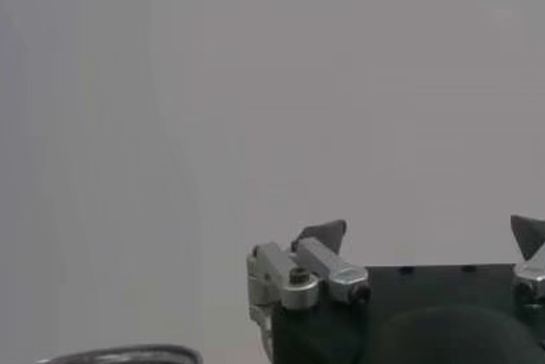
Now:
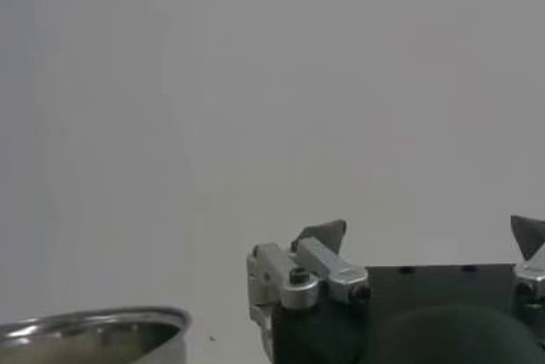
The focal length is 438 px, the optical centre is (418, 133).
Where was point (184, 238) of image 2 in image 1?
[193, 266]
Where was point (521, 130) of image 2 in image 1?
[526, 148]
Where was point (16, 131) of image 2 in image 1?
[25, 164]
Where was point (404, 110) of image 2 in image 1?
[408, 132]
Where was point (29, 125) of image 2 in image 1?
[38, 157]
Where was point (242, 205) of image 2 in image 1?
[250, 231]
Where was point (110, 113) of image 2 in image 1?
[117, 142]
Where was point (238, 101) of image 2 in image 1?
[243, 127]
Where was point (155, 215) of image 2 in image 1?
[163, 243]
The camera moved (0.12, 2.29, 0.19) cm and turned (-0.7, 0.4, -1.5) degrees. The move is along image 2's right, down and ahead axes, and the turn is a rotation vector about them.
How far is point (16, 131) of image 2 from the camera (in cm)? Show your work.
In image 1: (25, 164)
Lens distortion: too large to triangulate
Depth by eye ≈ 60.0 cm
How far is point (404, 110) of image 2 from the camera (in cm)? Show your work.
In image 1: (408, 132)
Lens distortion: small
With the camera's turn undone = (408, 132) rotated by (0.7, -0.4, 1.5) degrees = (405, 126)
Shift in y = 126 - 110 = 16 px
Pixels from centre = 126 - 133 = -7 px
Depth = (focal length · move down - pixels from centre · move ahead) / shift = (438 · 2.29 - (-7) · 0.19) / 16 = (1003.02 - (-1.33)) / 16 = 1004.35 / 16 = 62.8 cm
